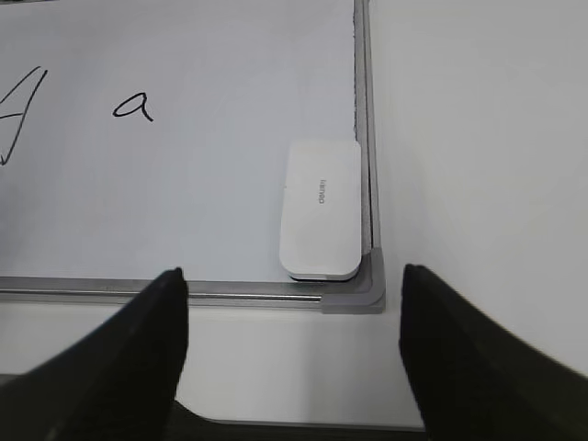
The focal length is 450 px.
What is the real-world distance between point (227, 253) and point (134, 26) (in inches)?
14.12

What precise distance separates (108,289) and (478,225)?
300mm

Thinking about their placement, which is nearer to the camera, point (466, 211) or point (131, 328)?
point (131, 328)

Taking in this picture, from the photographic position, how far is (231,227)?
1.263ft

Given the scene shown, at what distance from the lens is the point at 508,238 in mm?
356

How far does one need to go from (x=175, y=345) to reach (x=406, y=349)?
5.7 centimetres

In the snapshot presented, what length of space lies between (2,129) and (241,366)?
378 mm

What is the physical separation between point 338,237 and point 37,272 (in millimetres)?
256

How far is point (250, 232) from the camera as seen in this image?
380mm

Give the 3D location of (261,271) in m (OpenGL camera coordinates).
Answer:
(-0.028, -0.054, -0.359)

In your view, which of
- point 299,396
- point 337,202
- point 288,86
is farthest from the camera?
point 288,86

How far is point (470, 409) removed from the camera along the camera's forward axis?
77 millimetres

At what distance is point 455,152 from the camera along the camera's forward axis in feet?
1.336

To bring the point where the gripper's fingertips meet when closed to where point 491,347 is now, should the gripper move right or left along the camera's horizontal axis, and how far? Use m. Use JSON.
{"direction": "right", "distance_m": 0.035}

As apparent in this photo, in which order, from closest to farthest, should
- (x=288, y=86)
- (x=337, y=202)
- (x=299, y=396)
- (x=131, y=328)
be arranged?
(x=131, y=328) → (x=299, y=396) → (x=337, y=202) → (x=288, y=86)

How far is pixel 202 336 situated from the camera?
339 mm

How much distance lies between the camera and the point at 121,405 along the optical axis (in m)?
0.079

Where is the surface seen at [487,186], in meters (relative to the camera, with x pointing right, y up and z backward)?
(0.162, 0.015, -0.384)

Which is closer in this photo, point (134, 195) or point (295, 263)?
point (295, 263)

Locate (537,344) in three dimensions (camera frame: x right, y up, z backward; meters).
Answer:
(0.165, -0.096, -0.311)

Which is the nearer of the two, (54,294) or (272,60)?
(54,294)

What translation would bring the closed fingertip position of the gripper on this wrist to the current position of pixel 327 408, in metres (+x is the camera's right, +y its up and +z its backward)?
(0.022, -0.112, -0.182)

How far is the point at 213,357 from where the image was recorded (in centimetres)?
33.0

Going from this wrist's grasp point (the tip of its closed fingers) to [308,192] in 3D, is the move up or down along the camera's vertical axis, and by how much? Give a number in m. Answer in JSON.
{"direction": "up", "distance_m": 0.035}

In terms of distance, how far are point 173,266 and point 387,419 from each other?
198 millimetres

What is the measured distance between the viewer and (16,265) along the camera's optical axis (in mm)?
390

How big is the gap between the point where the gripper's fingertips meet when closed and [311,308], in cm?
22.6
